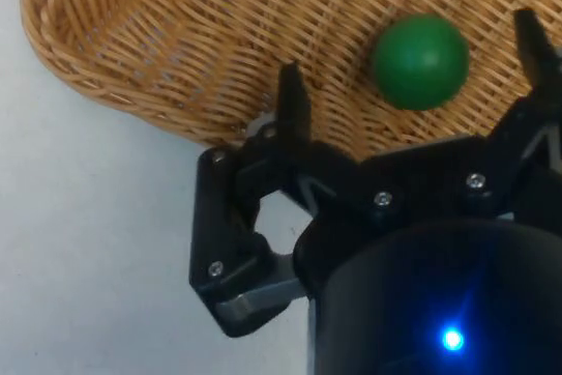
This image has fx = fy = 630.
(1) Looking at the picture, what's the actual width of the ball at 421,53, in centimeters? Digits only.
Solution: 4.4
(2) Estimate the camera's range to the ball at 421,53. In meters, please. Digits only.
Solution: 0.282
